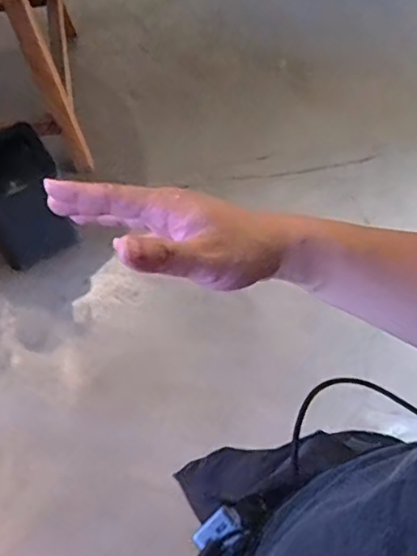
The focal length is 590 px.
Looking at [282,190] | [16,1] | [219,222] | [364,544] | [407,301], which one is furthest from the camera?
[282,190]

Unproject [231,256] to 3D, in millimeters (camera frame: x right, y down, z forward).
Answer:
(14, -13, 374)

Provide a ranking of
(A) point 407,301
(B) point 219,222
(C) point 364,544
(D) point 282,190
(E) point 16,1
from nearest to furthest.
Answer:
1. (C) point 364,544
2. (B) point 219,222
3. (A) point 407,301
4. (E) point 16,1
5. (D) point 282,190

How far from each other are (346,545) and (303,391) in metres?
1.254

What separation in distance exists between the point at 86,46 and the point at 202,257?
1.997m

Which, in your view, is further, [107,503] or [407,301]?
[107,503]

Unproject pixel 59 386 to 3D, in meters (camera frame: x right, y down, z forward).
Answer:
(-0.400, 0.289, 1.544)

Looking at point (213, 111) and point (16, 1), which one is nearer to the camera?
point (16, 1)

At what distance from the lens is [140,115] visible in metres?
2.052

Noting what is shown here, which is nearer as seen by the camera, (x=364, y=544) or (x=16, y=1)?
(x=364, y=544)

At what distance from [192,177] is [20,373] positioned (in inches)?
35.23

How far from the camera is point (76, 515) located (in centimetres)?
141.6

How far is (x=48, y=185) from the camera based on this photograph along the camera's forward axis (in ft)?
1.288

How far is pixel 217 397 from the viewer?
1.552 meters

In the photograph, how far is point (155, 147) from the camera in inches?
80.37

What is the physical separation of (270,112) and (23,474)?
54.83 inches

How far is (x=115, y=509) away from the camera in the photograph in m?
1.434

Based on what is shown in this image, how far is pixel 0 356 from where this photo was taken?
1.576 meters

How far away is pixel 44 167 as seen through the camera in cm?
155.4

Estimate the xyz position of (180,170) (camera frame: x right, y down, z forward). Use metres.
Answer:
(-0.101, -0.368, 2.035)

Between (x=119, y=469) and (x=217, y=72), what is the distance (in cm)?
136.6

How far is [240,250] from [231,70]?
1.844m

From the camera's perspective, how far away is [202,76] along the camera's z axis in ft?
6.788
